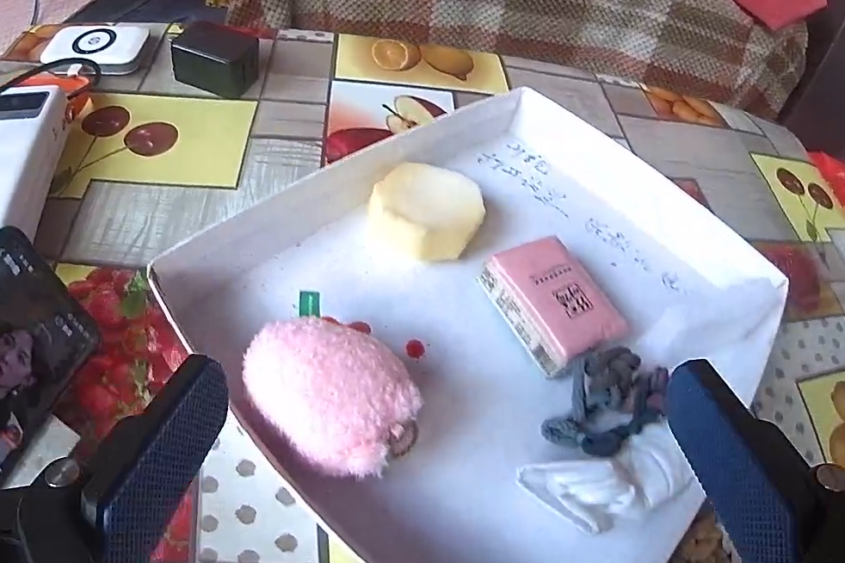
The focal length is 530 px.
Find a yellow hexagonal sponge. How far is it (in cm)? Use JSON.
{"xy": [425, 221], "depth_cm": 29.1}
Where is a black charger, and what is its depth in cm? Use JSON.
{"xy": [214, 58], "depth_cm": 35.0}
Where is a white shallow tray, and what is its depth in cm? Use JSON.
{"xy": [657, 232], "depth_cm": 36.2}
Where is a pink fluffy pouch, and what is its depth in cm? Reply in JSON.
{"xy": [329, 398], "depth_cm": 19.3}
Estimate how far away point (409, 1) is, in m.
0.561
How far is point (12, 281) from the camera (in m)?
0.172
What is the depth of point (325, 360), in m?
0.201
